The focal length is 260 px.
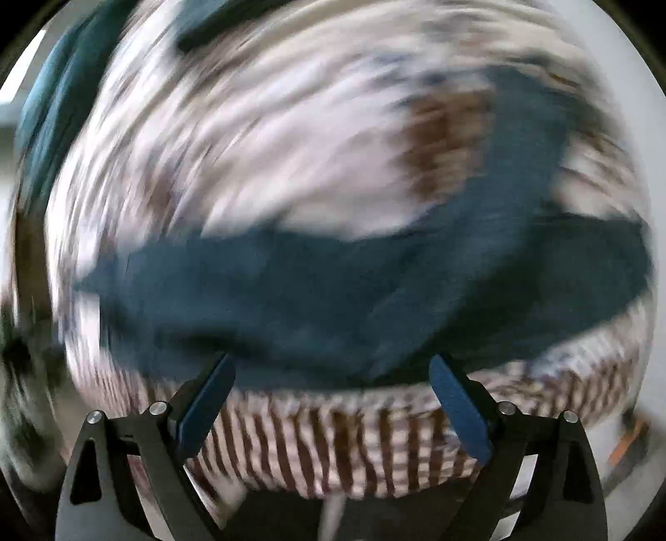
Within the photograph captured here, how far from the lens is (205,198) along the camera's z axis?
280 mm

